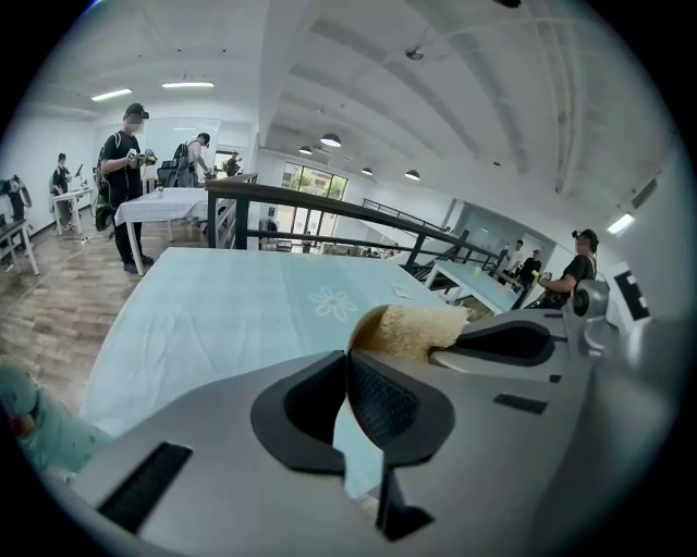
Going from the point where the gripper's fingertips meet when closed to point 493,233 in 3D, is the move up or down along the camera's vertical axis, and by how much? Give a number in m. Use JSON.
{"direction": "up", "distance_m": 1.359}

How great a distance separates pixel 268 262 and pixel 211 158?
4608 millimetres

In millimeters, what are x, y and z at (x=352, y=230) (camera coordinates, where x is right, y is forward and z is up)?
(272, 6568, 1752)

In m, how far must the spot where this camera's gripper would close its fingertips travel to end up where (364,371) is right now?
0.02

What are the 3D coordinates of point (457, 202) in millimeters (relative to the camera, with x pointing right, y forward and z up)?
(4098, 5047, 2561)

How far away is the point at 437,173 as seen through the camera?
4.86 meters

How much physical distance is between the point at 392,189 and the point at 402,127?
9.075ft

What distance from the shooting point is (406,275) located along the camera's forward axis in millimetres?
881

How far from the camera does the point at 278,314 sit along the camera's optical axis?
40.1 cm

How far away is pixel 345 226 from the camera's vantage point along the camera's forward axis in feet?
21.52

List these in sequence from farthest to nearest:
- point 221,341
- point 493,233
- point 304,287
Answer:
point 493,233 → point 304,287 → point 221,341

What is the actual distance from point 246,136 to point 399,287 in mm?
5180

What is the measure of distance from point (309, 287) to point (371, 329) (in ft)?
1.46

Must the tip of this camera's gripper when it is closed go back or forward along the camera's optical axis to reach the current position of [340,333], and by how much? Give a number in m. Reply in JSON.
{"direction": "forward", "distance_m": 0.300}

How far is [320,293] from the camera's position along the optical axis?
534 millimetres

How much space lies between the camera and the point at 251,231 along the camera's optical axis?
0.74 metres

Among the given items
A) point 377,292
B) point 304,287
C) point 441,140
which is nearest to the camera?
point 304,287

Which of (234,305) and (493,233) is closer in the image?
(234,305)

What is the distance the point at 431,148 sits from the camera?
4.06 meters

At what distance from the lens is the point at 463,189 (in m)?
4.43

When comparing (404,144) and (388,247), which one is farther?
(404,144)

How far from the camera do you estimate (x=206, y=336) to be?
276mm

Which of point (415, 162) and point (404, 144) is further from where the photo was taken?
point (415, 162)

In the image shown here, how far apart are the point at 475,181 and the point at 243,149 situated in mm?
6832

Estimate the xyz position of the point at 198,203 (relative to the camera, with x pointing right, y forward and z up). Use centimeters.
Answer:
(-117.1, 99.1, 55.1)

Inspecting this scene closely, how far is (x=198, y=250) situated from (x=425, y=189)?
6.85 m

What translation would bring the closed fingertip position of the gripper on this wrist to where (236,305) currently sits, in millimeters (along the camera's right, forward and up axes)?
(-292, 270, -31)
